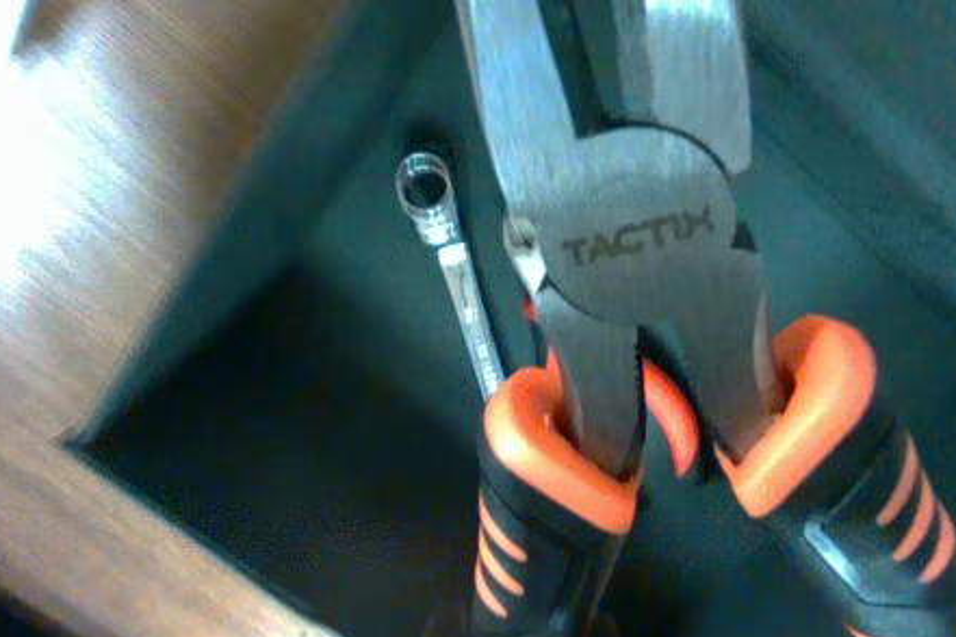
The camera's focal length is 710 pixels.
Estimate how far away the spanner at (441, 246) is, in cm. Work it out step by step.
True size ~ 8.3 cm
Opposite edges: (415, 149), (481, 394)
Size in pixels = sqrt((481 - 415)**2 + (394 - 149)**2) = 254 px
Depth = focal length * true size / size in pixels = 710 * 8.3 / 254 = 23.2 cm
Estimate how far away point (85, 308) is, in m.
0.259
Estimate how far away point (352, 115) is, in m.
0.187
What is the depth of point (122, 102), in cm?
23.2
